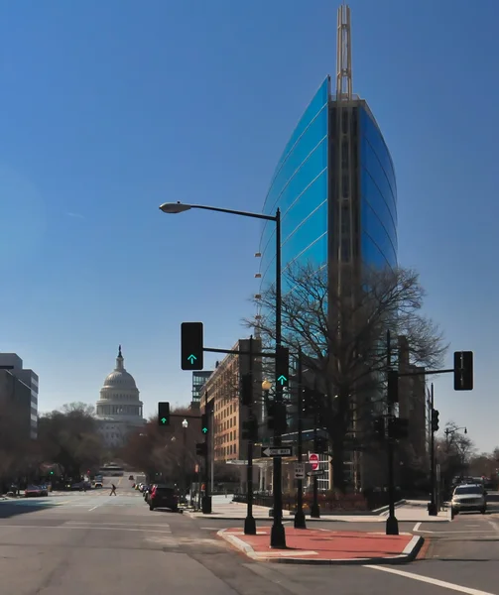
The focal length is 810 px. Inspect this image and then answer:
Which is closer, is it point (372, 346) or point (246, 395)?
point (246, 395)

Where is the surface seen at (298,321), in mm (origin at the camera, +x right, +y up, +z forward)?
(3232, -1616, 54094)

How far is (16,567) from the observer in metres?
17.4

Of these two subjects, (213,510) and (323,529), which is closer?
(323,529)

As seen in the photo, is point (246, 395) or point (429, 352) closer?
point (246, 395)

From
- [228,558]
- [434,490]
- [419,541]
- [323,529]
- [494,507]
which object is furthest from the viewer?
[494,507]

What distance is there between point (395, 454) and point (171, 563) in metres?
52.5

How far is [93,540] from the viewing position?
25.4m

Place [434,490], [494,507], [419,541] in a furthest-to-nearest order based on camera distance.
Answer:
[494,507] > [434,490] > [419,541]

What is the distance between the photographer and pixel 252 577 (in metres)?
16.2

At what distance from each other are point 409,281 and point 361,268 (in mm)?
4331

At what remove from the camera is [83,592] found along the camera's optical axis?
44.7 feet

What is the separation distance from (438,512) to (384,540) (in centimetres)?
2954

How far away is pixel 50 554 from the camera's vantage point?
806 inches

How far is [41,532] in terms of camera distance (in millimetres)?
29391

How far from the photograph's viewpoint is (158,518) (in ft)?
138

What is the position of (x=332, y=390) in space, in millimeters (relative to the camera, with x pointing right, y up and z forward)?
(5467, -6085, 53375)

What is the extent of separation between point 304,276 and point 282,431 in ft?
111

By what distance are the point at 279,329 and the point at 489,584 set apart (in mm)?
10367

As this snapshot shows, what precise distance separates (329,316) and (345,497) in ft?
38.3

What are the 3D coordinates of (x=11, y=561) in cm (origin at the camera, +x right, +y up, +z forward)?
(-546, -606, 1866)

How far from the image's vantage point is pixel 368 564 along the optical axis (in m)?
19.1

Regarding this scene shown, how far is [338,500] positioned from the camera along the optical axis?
49844 mm
